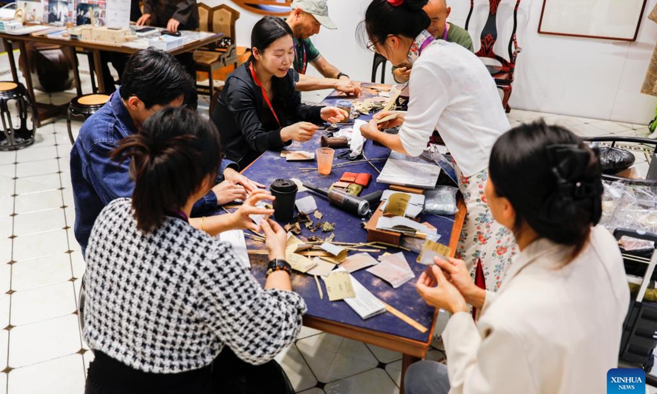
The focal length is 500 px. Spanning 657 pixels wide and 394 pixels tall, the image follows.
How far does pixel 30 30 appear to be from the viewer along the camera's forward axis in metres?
4.91

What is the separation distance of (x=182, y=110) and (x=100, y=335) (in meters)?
0.66

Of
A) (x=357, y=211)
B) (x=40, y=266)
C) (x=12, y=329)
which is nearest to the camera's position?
(x=357, y=211)

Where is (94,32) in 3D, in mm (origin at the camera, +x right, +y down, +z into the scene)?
(-2203, -1558, 4723)

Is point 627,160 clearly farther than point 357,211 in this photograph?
Yes

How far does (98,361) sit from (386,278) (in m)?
0.89

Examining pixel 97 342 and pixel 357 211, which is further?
pixel 357 211

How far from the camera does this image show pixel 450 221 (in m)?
2.02

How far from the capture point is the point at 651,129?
220 inches

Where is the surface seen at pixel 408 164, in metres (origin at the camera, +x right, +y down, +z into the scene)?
(0.38, -0.16, 2.41)

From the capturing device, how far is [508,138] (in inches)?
47.1

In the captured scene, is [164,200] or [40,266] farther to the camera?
[40,266]

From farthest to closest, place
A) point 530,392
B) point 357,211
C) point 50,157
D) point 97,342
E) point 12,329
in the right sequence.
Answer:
point 50,157, point 12,329, point 357,211, point 97,342, point 530,392

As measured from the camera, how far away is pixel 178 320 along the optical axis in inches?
50.8

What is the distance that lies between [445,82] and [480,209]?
559mm

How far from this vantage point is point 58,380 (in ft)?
7.67

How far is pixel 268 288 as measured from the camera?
1510 mm

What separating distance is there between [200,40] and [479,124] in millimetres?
3787

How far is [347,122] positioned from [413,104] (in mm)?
979

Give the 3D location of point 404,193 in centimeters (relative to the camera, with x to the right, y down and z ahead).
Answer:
(30, -1, 201)

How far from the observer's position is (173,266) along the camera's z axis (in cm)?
126

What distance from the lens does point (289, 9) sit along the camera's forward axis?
6.43 m

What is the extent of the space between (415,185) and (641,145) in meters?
4.21
